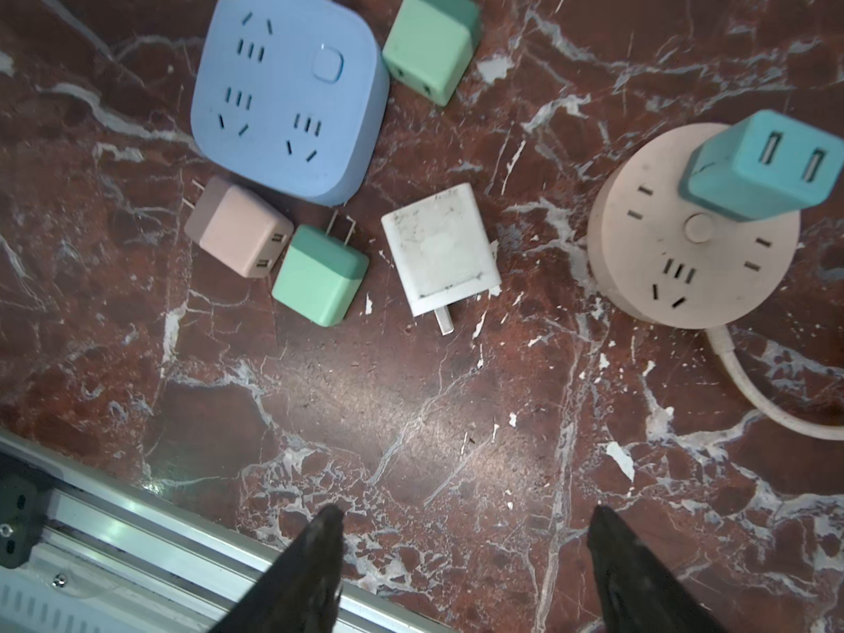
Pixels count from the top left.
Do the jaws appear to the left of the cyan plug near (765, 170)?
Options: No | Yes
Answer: Yes
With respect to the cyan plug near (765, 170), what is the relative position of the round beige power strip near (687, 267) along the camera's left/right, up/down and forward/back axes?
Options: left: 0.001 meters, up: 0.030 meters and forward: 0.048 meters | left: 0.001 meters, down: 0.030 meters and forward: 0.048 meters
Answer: left: 0.001 meters, down: 0.030 meters and forward: 0.048 meters
